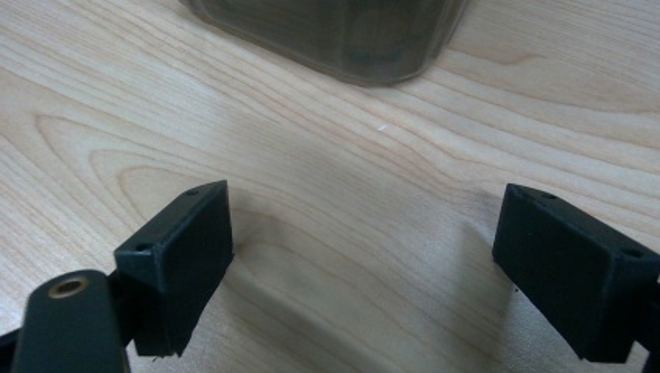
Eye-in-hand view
The estimated distance from the spot at pixel column 419, row 249 to the box at column 343, row 39 is 8 cm.
In this image, the depth of the box at column 343, row 39 is roughly 12 cm.
From the lens, the spot at pixel column 609, row 17 is about 15 cm away.
